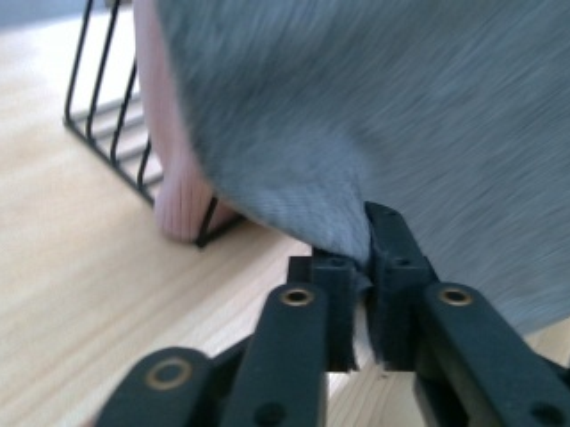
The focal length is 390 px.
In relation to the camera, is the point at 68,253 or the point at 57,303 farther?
the point at 68,253

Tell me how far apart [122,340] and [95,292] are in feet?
0.11

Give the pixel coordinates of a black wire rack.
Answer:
(104, 114)

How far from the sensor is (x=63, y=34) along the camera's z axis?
15.63 inches

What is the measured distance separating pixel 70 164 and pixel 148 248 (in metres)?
0.09

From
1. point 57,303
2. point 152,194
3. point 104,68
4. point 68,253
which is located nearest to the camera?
point 57,303

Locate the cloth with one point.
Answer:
(471, 134)

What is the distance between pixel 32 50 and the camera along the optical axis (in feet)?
1.21

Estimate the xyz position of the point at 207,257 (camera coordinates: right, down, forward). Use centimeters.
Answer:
(-4.4, 2.5, 22.8)

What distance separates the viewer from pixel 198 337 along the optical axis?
195mm

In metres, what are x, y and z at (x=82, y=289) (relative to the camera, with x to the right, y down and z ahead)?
(-0.104, 0.039, 0.208)

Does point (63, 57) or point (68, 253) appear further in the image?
point (63, 57)

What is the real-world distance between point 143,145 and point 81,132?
44mm

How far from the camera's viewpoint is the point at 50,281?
0.21 meters

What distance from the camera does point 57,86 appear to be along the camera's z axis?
0.34 m

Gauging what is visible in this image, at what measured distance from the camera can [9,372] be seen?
17.8 centimetres

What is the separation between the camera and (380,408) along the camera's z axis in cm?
17.6

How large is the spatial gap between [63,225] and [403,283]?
0.724ft

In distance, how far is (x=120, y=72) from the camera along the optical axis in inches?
14.15
